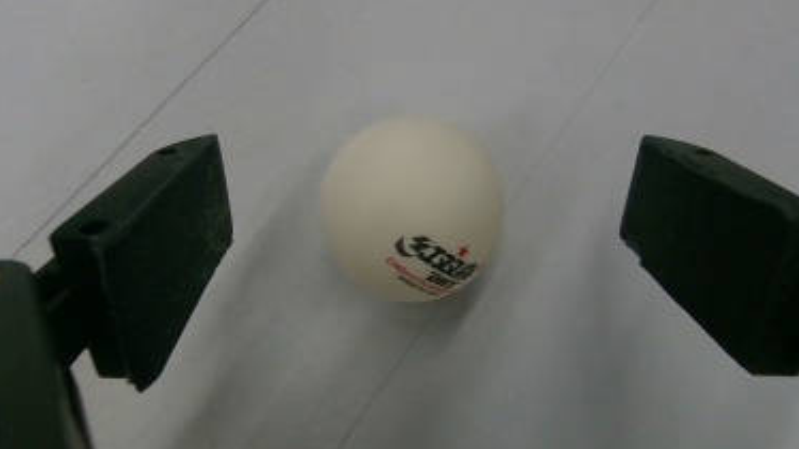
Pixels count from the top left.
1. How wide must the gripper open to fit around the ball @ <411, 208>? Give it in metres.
The ball @ <411, 208> is roughly 0.036 m across.
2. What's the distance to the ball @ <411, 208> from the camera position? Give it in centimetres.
Measured from the camera, the ball @ <411, 208> is 8.5 cm away.
